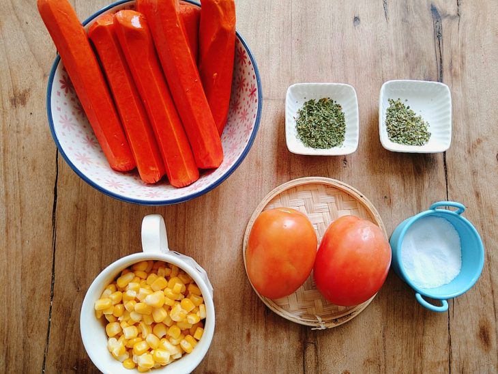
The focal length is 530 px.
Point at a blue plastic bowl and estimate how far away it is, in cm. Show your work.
Location: (467, 254)
Edge pixels: (443, 310), (444, 201)
Size in the image = sqrt((444 - 443)^2 + (310 - 201)^2) = 109 px
Physical size ≈ 9.1 cm
Depth = focal length * physical size / size in the image = 530 * 9.1 / 109 = 44.2 cm
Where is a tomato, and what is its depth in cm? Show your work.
Location: (351, 261)
Edge pixels: (340, 304), (363, 220)
Size in the image = sqrt((363 - 340)^2 + (304 - 220)^2) = 87 px
Physical size ≈ 6.8 cm
Depth = focal length * physical size / size in the image = 530 * 6.8 / 87 = 41.4 cm
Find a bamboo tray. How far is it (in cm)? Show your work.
Location: (321, 216)
Edge pixels: (310, 325), (318, 177)
Size in the image = sqrt((318 - 310)^2 + (325 - 177)^2) = 148 px
Physical size ≈ 12.7 cm
Depth = focal length * physical size / size in the image = 530 * 12.7 / 148 = 45.5 cm
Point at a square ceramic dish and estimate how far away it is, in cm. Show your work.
Location: (318, 93)
Edge pixels: (285, 104), (359, 127)
Size in the image = sqrt((359 - 285)^2 + (127 - 104)^2) = 77 px
Physical size ≈ 6.7 cm
Depth = focal length * physical size / size in the image = 530 * 6.7 / 77 = 46.1 cm
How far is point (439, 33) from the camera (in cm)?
48.0
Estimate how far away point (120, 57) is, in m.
0.389
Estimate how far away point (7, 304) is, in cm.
44.3
